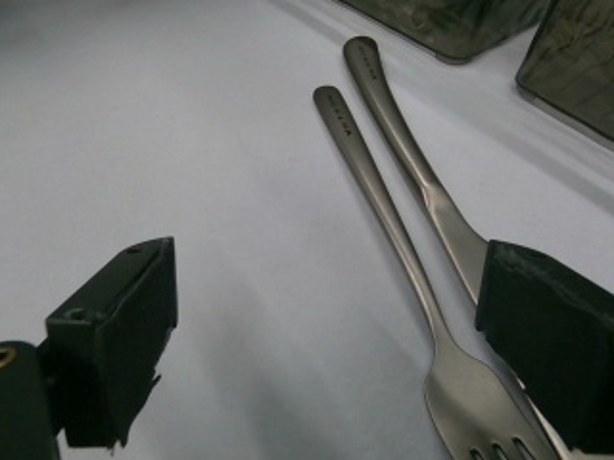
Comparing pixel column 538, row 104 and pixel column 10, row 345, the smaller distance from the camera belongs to pixel column 10, row 345.
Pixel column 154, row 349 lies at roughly 7.9 centimeters from the camera.
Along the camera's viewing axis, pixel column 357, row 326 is 12.9 centimeters out.
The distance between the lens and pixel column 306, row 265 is 14.2 centimeters.
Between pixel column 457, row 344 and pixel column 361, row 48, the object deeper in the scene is pixel column 361, row 48.
